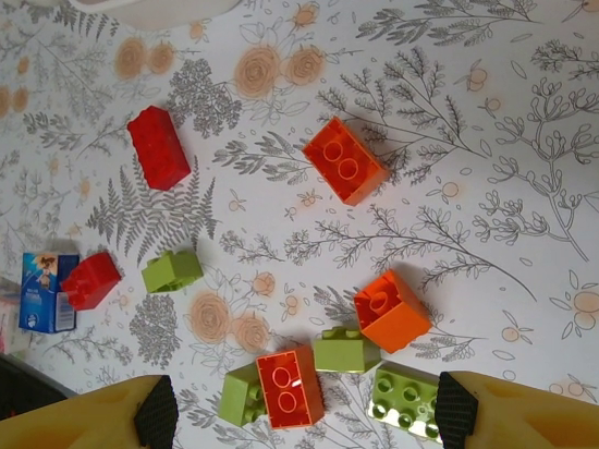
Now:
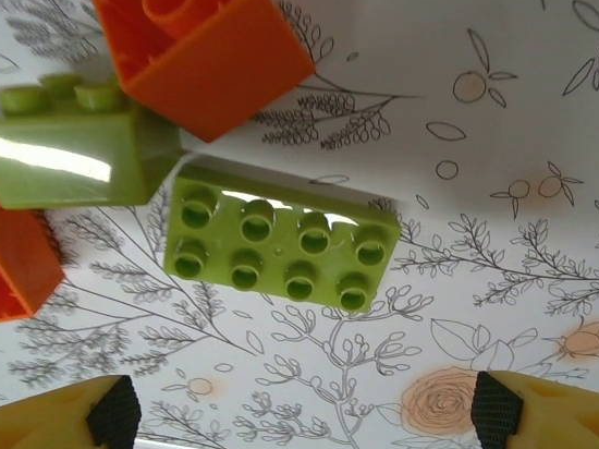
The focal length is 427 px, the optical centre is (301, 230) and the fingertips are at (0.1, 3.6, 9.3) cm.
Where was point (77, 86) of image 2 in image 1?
[346, 330]
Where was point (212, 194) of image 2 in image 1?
[391, 377]
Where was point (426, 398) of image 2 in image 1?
out of view
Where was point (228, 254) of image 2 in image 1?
[397, 408]
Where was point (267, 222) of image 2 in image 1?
[415, 392]
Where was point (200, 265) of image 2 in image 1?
[384, 412]
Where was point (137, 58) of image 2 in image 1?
[366, 322]
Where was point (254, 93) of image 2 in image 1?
[408, 335]
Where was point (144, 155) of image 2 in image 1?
[366, 358]
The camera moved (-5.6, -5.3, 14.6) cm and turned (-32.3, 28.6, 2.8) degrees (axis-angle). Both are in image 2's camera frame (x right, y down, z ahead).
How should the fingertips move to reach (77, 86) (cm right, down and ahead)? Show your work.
Same point in image 1: (346, 330)
Lens distortion: small, but the point shifts too little to triangulate reliably
Estimated depth ≈ 8.5 cm
Right of the camera = (x - centre x) * depth / focal length = (77 - 301) * 8.5 / 427 = -4.5 cm
Down from the camera = (y - centre y) * depth / focal length = (86 - 230) * 8.5 / 427 = -2.9 cm
Offset = (right, down, depth) - fingertips = (-4.5, -2.9, 8.5) - (0.1, 3.6, 9.3) = (-4.6, -6.5, -0.8) cm
Would the fingertips close on that exact spot? no
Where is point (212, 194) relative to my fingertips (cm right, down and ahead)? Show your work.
Same point in image 1: (391, 377)
Lens distortion: small
With the camera's turn undone = (391, 377) rotated by (32.3, -28.6, -2.8) degrees = (168, 125)
Parallax in y = 125 - 194 = -69 px
Pixels from centre = 125 - 230 = -105 px
Depth = (focal length * move down - pixels from centre * move ahead) / parallax = (427 * (-5.3) - (-105) * 14.6) / (-69) = (-2263.1 - (-1533)) / (-69) = -730.1 / (-69) = 10.6 cm
Right of the camera = (x - centre x) * depth / focal length = (212 - 301) * 10.6 / 427 = -2.2 cm
Down from the camera = (y - centre y) * depth / focal length = (194 - 230) * 10.6 / 427 = -0.9 cm
Offset = (right, down, depth) - fingertips = (-2.2, -0.9, 10.6) - (0.1, 3.6, 9.3) = (-2.3, -4.5, 1.3) cm
Would the fingertips close on that exact spot? no
